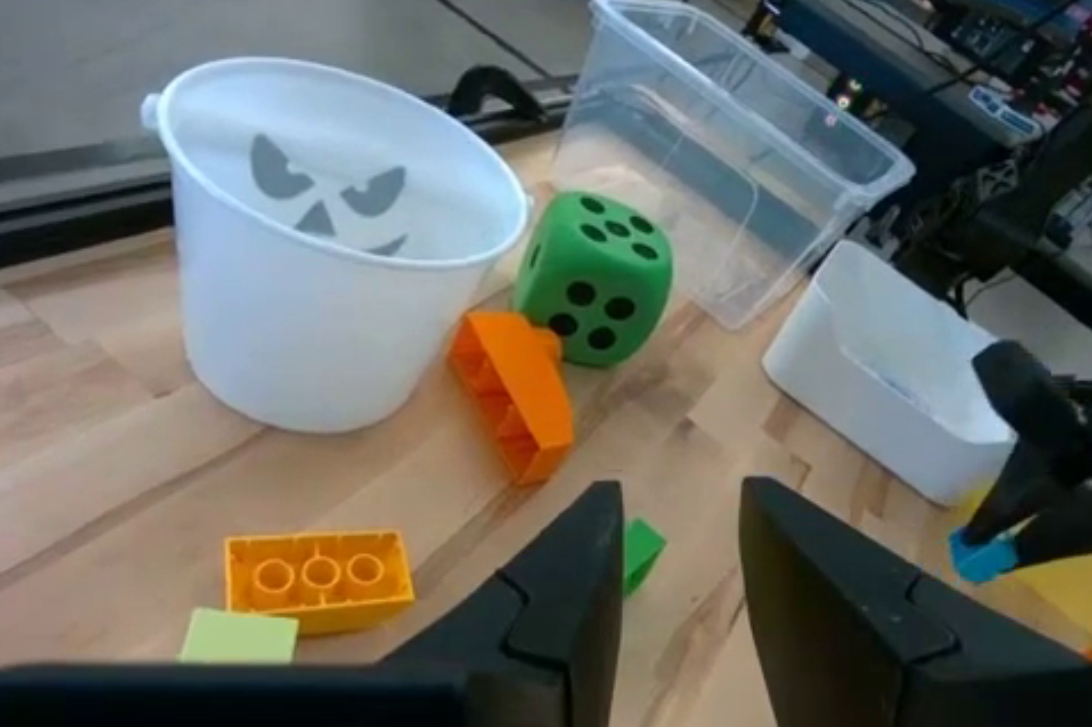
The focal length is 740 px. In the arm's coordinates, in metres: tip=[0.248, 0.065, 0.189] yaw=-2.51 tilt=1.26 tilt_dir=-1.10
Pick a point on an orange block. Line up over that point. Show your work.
Orange block: pixel (504, 349)
Going straight down, the gripper lands: below the picture
Error right in the picture ≈ 0.003 m
Error up in the picture ≈ 0.239 m
Picture right, in the arm's axes = (cos(yaw), sin(yaw)) = (cos(-2.51), sin(-2.51)) = (-0.807, -0.590)
Picture up, in the arm's axes = (-sin(yaw), cos(yaw)) = (0.590, -0.807)
Move = error right × picture right + error up × picture up = 0.003 × (-0.807, -0.590) + 0.239 × (0.590, -0.807) = (0.139, -0.195) m
Target = tip + move = (0.248, 0.065) + (0.139, -0.195) = (0.387, -0.130) m
Length of the move = √(0.139² + (-0.195)²) = 0.239 m
Lined up before the move (within 0.02 m)? 0.239 ≥ 0.02, so no
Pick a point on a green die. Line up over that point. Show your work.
Green die: pixel (596, 276)
Going straight down, the gripper lands: below the picture
Error right in the picture ≈ 0.040 m
Error up in the picture ≈ 0.288 m
Picture right, in the arm's axes = (cos(yaw), sin(yaw)) = (cos(-2.51), sin(-2.51)) = (-0.807, -0.590)
Picture up, in the arm's axes = (-sin(yaw), cos(yaw)) = (0.590, -0.807)
Move = error right × picture right + error up × picture up = 0.040 × (-0.807, -0.590) + 0.288 × (0.590, -0.807) = (0.138, -0.256) m
Target = tip + move = (0.248, 0.065) + (0.138, -0.256) = (0.386, -0.191) m
Length of the move = √(0.138² + (-0.256)²) = 0.291 m
Lined up before the move (within 0.02 m)? 0.291 ≥ 0.02, so no
